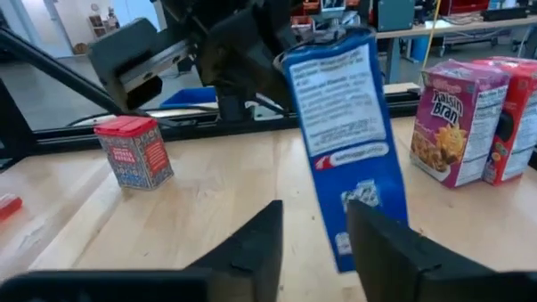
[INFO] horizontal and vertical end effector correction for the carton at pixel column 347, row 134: 2 centimeters right, then 2 centimeters up.
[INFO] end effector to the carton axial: 3 centimeters.
